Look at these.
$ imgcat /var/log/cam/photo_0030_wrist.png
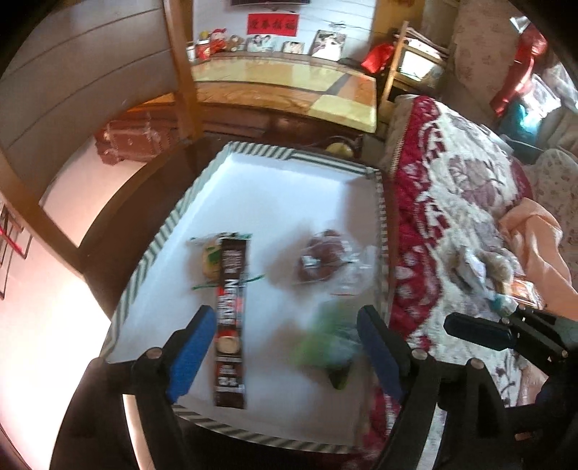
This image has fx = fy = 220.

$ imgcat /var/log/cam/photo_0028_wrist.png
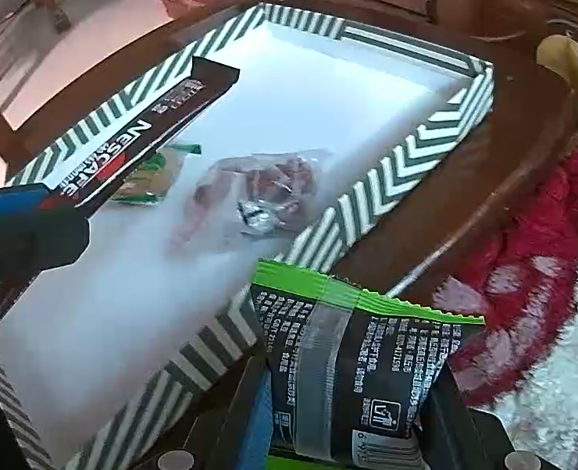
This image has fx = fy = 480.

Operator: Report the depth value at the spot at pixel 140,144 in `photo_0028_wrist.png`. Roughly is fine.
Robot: 0.16 m
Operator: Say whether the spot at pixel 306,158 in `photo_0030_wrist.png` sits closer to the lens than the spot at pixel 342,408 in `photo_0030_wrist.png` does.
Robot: no
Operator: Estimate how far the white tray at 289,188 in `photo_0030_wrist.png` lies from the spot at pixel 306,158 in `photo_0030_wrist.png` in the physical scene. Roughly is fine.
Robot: 0.05 m
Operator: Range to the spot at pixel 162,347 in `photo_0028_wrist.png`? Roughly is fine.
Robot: 0.24 m
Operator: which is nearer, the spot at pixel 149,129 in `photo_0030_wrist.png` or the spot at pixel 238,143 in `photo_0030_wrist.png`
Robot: the spot at pixel 238,143 in `photo_0030_wrist.png`
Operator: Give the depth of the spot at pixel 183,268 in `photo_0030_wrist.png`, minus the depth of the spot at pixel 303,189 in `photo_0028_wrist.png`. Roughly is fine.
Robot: -0.04 m
